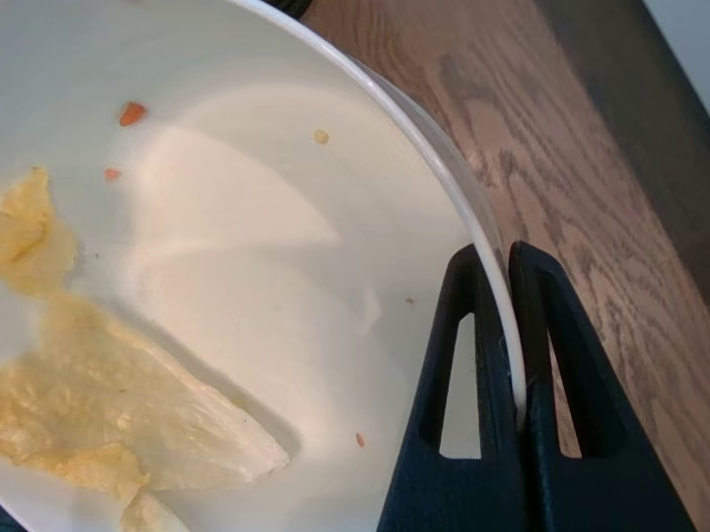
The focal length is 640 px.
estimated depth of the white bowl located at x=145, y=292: 0.170 meters
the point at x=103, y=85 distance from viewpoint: 0.143 meters
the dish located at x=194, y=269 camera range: 0.166 meters
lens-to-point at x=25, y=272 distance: 0.166 meters
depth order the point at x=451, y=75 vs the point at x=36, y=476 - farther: the point at x=451, y=75
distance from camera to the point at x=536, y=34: 0.684 meters
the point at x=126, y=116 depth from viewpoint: 0.151 meters
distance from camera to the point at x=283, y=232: 0.157 meters
